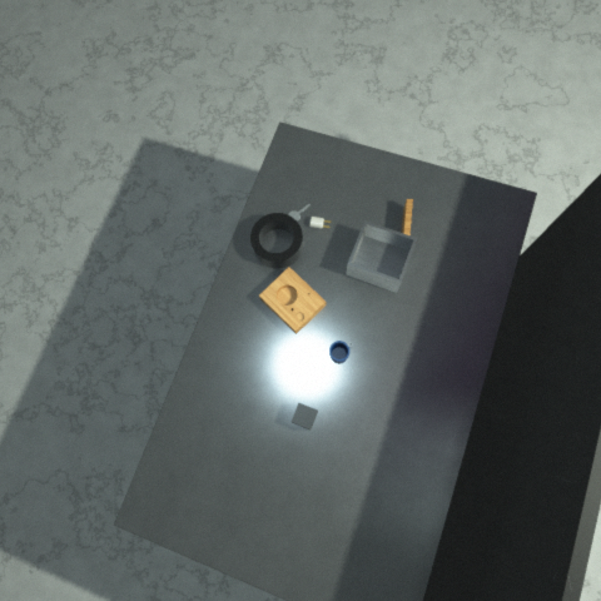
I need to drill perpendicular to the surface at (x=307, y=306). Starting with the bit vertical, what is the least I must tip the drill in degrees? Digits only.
1

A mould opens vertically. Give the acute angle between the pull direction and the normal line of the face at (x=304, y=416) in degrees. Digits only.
0

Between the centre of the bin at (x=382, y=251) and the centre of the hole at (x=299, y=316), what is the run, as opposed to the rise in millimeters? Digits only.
217

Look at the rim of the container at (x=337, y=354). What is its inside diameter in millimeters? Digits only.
35

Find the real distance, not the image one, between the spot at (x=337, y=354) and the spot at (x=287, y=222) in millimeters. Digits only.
309

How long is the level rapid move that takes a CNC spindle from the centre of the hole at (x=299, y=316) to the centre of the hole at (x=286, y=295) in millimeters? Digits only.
56

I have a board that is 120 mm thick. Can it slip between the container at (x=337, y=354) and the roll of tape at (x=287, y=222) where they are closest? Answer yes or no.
yes

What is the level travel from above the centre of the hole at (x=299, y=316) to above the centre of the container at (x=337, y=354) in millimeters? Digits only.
111

